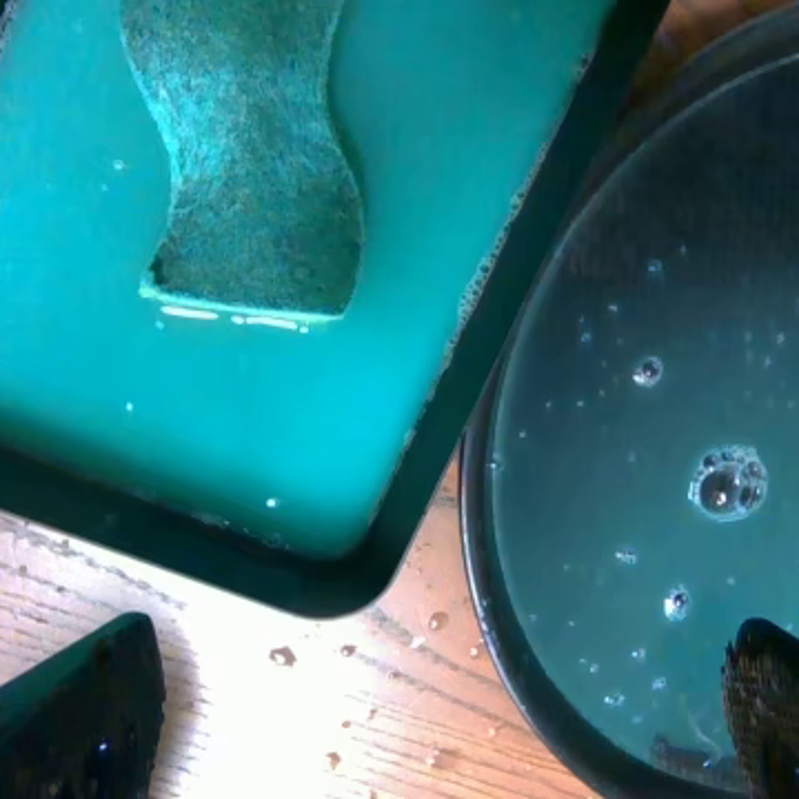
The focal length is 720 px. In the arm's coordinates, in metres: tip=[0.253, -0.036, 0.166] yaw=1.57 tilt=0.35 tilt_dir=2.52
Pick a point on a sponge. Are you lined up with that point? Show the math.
Sponge: pixel (251, 180)
Spot straight below the gripper: (344, 412)
Offset right in the picture ≈ -0.028 m
Offset up in the picture ≈ 0.077 m
Picture right, in the arm's axes = (cos(yaw), sin(yaw)) = (cos(1.57), sin(1.57)) = (0.001, 1.000)
Picture up, in the arm's axes = (-sin(yaw), cos(yaw)) = (-1.000, 0.001)
Move = offset right * picture right + offset up * picture up = -0.028 * (0.001, 1.000) + 0.077 * (-1.000, 0.001) = (-0.077, -0.028) m
Goal = tip + move = (0.253, -0.036) + (-0.077, -0.028) = (0.176, -0.064) m
Length of the move = sqrt((-0.077)^2 + (-0.028)^2) = 0.082 m
Lined up (within 0.02 m)? 0.082 >= 0.02, so no
